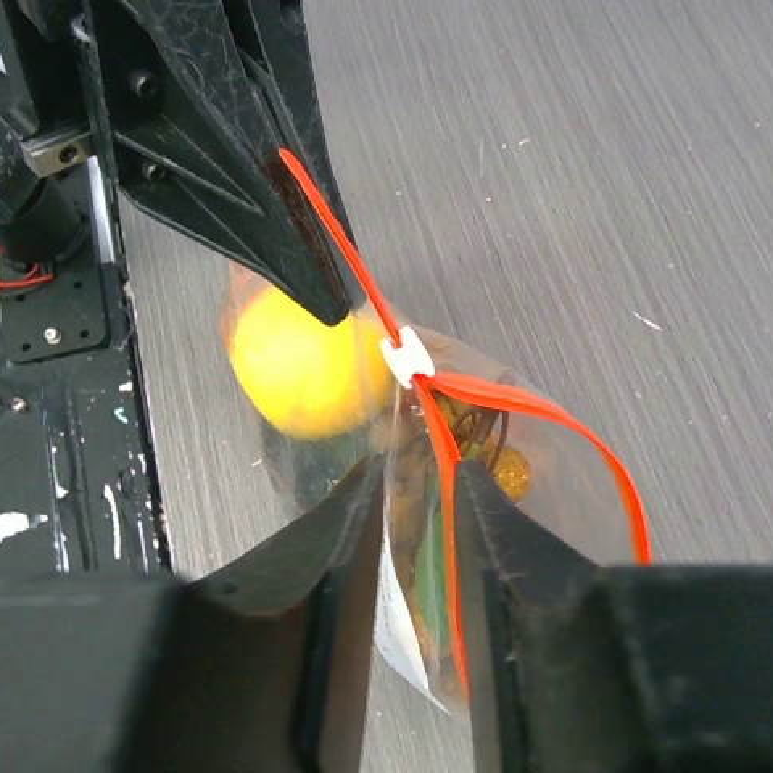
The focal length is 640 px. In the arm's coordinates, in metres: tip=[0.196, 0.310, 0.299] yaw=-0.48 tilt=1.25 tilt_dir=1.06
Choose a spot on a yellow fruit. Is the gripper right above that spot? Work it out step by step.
Yellow fruit: at (318, 379)
Going straight down, the gripper lands at: (402, 517)
Gap right in the image ~ -0.035 m
Gap up in the image ~ 0.070 m
Image right, in the arm's axes = (cos(yaw), sin(yaw)) = (cos(-0.48), sin(-0.48)) = (0.887, -0.462)
Image up, in the arm's axes = (-sin(yaw), cos(yaw)) = (0.462, 0.887)
Move = gap right * image right + gap up * image up = -0.035 * (0.887, -0.462) + 0.070 * (0.462, 0.887) = (0.001, 0.078) m
Target = tip + move = (0.196, 0.310) + (0.001, 0.078) = (0.197, 0.388) m
Distance to move = sqrt(0.001**2 + 0.078**2) = 0.078 m
Lined up (within 0.02 m)? 0.078 >= 0.02, so no
